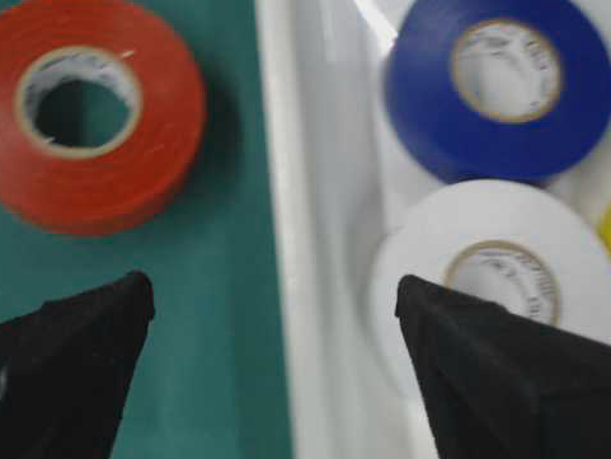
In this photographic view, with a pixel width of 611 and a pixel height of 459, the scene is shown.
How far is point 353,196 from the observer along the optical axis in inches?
10.50

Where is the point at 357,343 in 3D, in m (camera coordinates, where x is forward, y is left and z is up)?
(0.253, -0.016, -0.035)

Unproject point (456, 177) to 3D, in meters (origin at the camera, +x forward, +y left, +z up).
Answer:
(0.260, -0.047, 0.016)

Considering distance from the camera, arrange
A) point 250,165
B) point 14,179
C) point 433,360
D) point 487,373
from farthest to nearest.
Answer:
point 250,165 > point 14,179 > point 433,360 > point 487,373

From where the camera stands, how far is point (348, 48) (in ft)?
0.925

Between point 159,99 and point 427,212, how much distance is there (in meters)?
0.087

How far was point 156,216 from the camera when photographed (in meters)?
0.258

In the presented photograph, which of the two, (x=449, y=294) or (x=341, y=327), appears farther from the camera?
(x=341, y=327)

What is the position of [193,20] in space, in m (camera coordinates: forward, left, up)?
(0.278, 0.037, 0.070)

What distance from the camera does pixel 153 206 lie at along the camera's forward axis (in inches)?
9.71

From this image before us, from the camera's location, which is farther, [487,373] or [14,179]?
[14,179]

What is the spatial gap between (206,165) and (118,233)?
0.116 ft

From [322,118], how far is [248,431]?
0.103 meters

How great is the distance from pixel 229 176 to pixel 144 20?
2.12 inches

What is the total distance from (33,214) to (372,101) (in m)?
0.115

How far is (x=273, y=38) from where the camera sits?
23.2 centimetres

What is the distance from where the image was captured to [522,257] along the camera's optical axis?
25.0cm

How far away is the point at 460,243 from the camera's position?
247 mm

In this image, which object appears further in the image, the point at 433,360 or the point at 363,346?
the point at 363,346

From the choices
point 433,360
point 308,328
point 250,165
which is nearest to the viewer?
point 433,360

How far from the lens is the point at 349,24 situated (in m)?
0.285

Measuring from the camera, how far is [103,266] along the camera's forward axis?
25.1 cm

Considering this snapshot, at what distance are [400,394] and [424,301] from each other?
4.78 inches
